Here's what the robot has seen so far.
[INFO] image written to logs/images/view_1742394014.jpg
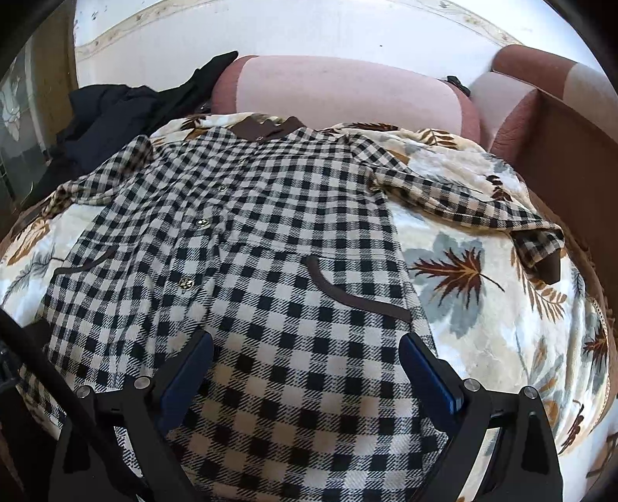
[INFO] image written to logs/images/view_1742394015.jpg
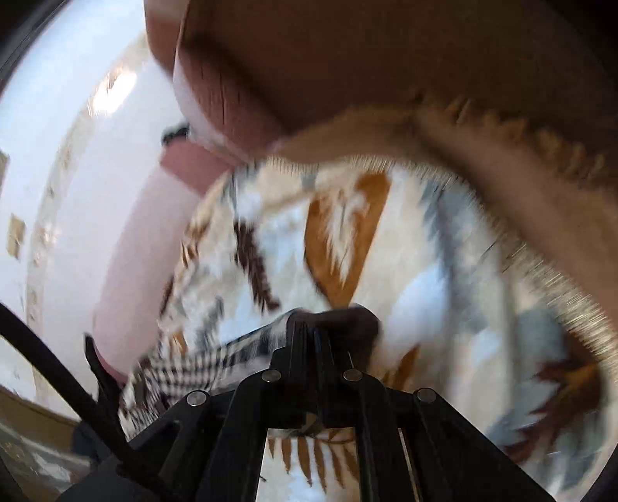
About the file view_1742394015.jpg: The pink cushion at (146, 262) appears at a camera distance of 20.1 inches.
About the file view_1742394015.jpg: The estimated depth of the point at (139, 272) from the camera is 20.1 inches.
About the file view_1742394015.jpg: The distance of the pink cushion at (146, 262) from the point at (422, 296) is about 24.0 inches.
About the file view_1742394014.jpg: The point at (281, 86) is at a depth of 20.7 inches.
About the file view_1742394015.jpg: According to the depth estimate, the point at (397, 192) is 8.3 inches from the camera.
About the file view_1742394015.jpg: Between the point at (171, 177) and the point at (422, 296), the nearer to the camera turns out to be the point at (422, 296).
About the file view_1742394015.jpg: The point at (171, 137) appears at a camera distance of 23.7 inches.
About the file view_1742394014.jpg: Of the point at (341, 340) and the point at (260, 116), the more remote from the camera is the point at (260, 116).
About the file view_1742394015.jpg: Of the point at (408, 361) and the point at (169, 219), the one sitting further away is the point at (169, 219).
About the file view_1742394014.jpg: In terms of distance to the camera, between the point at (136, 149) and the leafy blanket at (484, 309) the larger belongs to the point at (136, 149).
